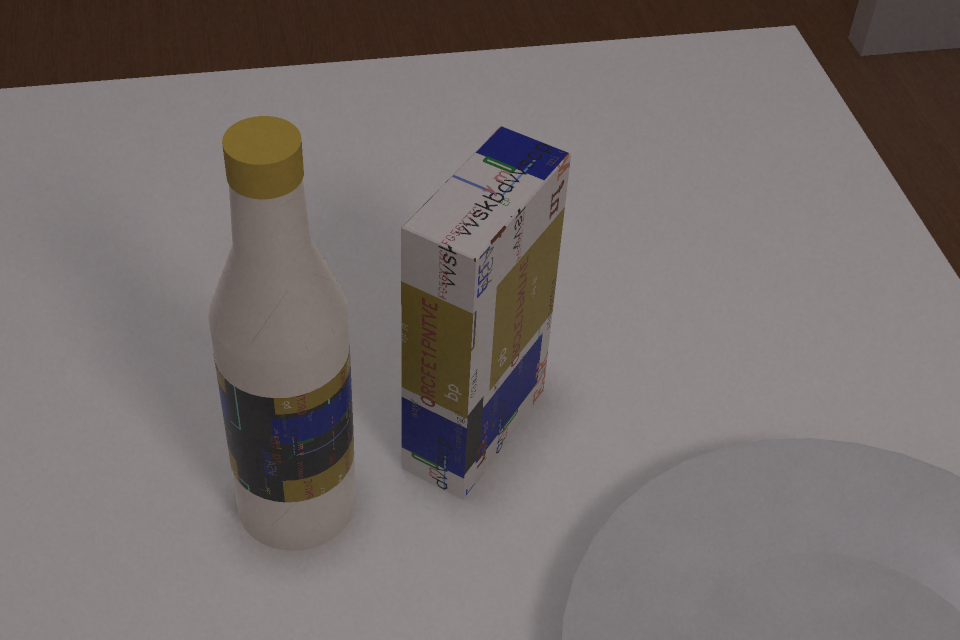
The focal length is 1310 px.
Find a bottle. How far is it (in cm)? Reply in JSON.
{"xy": [281, 349], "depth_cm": 54.2}
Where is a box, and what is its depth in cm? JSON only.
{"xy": [478, 306], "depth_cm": 57.2}
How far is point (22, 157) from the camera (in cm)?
84.3
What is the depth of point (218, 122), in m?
0.877
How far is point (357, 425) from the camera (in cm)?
70.0
